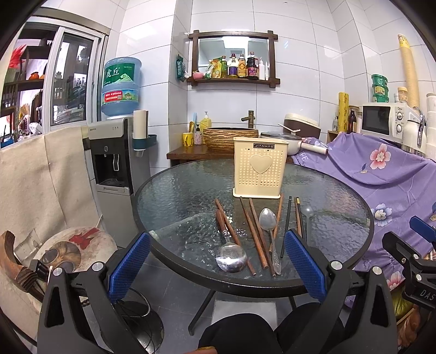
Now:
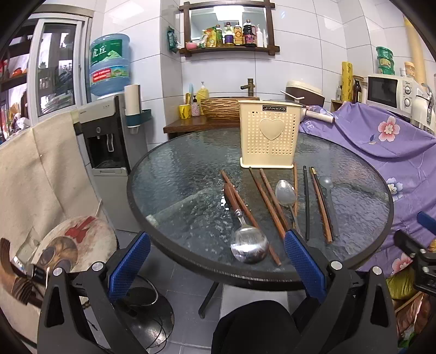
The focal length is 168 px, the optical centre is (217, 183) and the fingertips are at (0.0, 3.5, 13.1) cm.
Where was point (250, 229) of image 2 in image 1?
[233, 246]
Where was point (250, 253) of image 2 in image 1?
[231, 265]
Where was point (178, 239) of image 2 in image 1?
[175, 251]
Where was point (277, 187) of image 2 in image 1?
[261, 214]
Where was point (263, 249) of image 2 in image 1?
[243, 262]
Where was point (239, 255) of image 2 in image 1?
[223, 266]
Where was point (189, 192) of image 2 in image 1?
[186, 214]
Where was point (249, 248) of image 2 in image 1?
[231, 261]
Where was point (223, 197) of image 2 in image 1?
[215, 220]
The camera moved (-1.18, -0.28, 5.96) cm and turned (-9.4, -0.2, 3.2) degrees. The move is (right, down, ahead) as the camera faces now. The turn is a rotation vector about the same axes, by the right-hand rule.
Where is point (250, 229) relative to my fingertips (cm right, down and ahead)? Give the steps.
Same point in image 1: (233, 246)
Lens distortion: too large to triangulate
Depth ≈ 20.6 cm
Right of the camera ≈ 4.1 cm
Down from the camera ≈ 5.9 cm
Offset = (right, down, depth) − fingertips = (4.1, 5.9, 20.6) − (0.0, 3.5, 13.1) = (4.1, 2.4, 7.5) cm
Is that point where the fingertips would close? no
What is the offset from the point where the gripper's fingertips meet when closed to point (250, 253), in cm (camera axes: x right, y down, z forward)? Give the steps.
Same point in image 1: (231, 265)
Lens distortion: too large to triangulate
Depth ≈ 18.2 cm
Right of the camera ≈ 3.8 cm
Down from the camera ≈ 8.3 cm
Offset = (right, down, depth) − fingertips = (3.8, 8.3, 18.2) − (0.0, 3.5, 13.1) = (3.8, 4.8, 5.1) cm
Is that point where the fingertips would close? no
